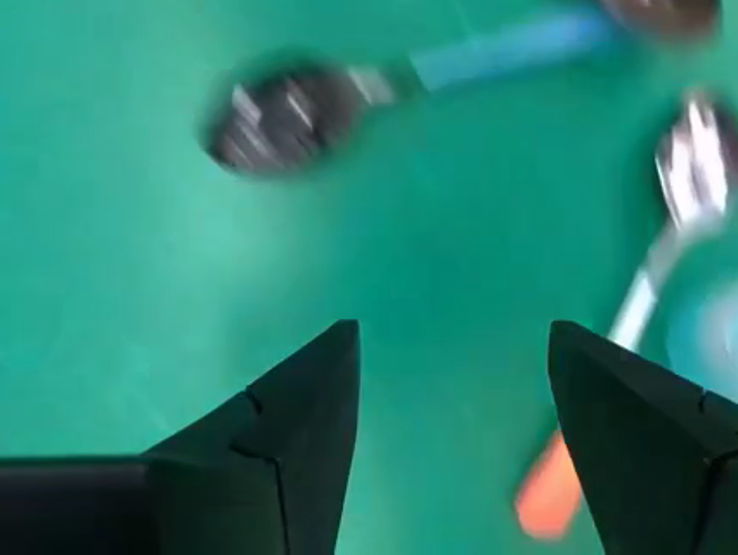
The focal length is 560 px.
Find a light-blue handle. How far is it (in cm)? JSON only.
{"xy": [558, 37], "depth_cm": 19.4}
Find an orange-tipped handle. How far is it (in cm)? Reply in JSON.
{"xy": [550, 496], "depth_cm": 18.7}
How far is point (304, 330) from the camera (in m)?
0.185
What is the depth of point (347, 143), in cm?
18.8
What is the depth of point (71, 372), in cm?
17.9
